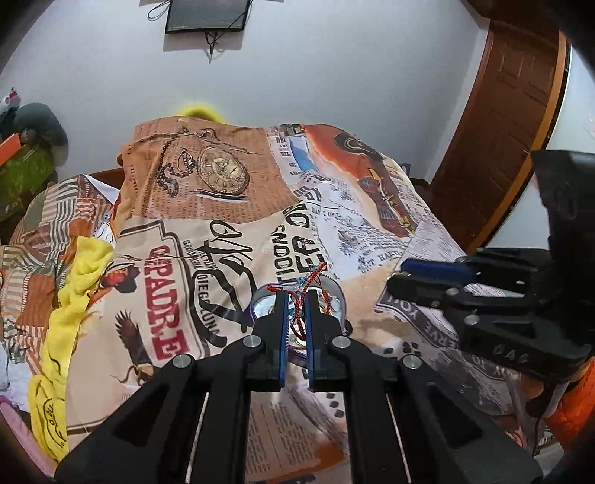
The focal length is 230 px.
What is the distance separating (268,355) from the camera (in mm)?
76

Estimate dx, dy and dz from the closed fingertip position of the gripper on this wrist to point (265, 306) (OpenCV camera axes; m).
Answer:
(-0.032, 0.032, 0.087)

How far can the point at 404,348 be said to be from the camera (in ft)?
0.639

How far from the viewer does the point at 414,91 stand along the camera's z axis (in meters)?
1.286

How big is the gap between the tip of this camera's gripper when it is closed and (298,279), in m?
0.146

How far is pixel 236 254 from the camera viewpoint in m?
0.307

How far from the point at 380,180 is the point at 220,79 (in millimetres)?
1003

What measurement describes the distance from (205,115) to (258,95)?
0.317 m

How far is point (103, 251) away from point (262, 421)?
14.84 inches

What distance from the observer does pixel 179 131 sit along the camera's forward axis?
41.9cm

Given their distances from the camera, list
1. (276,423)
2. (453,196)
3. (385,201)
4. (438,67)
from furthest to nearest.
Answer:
(453,196) > (438,67) > (385,201) > (276,423)

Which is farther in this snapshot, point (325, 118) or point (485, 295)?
point (325, 118)

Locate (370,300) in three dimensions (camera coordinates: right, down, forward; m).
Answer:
(0.088, 0.073, 0.260)

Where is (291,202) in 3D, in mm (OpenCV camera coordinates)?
(-14, -77, 473)

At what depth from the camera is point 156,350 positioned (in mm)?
173

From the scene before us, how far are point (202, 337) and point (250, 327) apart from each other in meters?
0.054

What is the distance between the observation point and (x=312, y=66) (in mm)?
1033

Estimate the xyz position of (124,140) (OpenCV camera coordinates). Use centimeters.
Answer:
(-100.7, -57.3, 93.9)

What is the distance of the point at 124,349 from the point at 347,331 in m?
0.245

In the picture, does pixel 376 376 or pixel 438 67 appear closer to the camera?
pixel 376 376

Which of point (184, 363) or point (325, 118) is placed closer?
point (184, 363)

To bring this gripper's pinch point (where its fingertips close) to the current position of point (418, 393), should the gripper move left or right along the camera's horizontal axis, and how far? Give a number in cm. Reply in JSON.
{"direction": "right", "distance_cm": 3.7}

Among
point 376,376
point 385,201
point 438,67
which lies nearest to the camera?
point 376,376

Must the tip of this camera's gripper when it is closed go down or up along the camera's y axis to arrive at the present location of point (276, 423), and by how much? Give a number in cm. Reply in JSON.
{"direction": "down", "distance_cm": 13.1}

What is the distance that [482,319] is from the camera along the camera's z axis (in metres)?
0.079

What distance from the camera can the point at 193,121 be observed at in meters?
0.500

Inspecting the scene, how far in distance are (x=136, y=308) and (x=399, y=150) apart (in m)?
1.986
